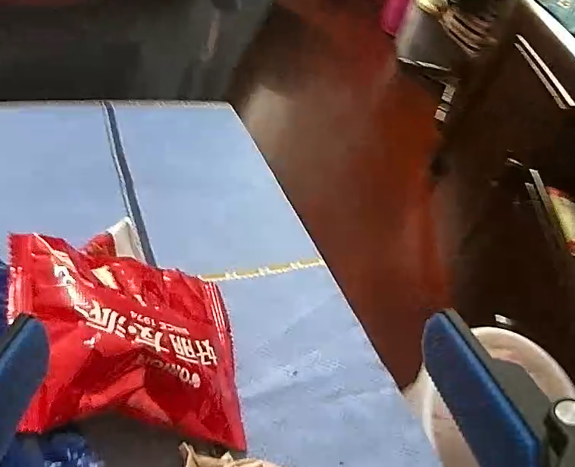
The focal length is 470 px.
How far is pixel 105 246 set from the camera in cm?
19.9

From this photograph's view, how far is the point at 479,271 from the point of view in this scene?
99.0 centimetres

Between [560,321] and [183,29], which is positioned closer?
[183,29]

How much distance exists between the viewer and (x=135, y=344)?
15.7 cm

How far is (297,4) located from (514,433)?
2.331 metres

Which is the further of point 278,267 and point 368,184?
point 368,184

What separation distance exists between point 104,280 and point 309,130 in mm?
1262

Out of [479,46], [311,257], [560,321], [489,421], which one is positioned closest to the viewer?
[489,421]

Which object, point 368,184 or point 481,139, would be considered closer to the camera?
point 481,139

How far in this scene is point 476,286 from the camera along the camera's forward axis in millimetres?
988

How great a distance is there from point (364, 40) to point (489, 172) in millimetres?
1251

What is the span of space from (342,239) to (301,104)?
0.559 m

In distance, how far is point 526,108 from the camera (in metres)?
0.960

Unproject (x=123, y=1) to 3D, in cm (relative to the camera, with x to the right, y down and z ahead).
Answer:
(-15.3, -21.9, 38.2)

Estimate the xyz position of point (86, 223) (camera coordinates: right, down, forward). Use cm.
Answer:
(-11.4, -0.4, 24.8)

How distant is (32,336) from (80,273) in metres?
0.077

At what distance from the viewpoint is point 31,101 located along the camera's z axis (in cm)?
39.8

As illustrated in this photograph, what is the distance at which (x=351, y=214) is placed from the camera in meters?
1.200

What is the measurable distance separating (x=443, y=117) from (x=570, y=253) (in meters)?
1.040

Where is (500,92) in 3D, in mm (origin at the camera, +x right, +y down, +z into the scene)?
(574, -355, 1105)

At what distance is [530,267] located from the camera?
0.804m

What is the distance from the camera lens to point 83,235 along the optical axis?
0.242 metres

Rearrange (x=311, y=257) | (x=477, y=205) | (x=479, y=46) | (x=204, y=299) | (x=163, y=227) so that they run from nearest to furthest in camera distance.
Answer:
(x=204, y=299) < (x=163, y=227) < (x=311, y=257) < (x=477, y=205) < (x=479, y=46)
